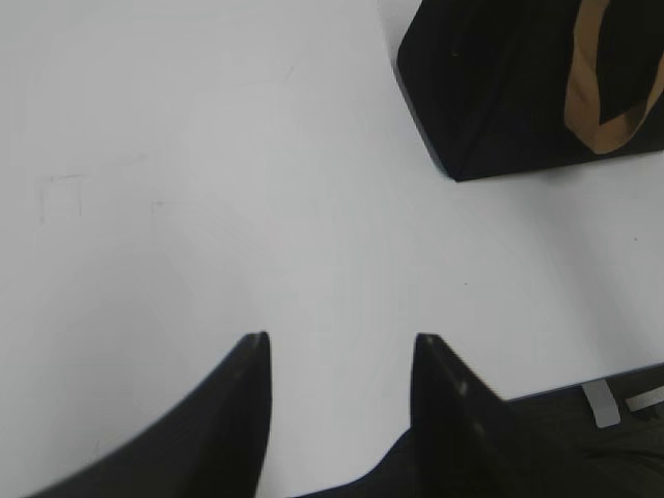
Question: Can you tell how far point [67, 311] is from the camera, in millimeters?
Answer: 321mm, roughly.

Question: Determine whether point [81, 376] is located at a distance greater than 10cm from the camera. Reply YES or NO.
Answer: YES

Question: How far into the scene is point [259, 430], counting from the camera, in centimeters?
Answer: It's roughly 10.4cm from the lens.

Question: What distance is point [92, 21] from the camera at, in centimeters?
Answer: Around 45.8cm.

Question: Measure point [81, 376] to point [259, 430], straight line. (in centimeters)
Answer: About 24.3cm.

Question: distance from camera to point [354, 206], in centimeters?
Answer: It's roughly 38.7cm from the lens.

